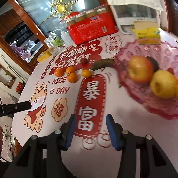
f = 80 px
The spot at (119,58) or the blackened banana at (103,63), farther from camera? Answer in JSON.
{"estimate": "blackened banana at (103,63)"}
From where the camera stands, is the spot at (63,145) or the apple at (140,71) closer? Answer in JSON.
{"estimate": "spot at (63,145)"}
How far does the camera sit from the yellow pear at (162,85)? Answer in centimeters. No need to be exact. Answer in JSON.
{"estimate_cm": 12}
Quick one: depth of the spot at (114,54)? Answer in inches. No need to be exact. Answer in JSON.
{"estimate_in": 13}
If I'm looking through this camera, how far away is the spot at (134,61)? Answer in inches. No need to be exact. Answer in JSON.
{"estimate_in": 6}
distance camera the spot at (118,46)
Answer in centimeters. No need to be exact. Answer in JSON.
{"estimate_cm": 34}
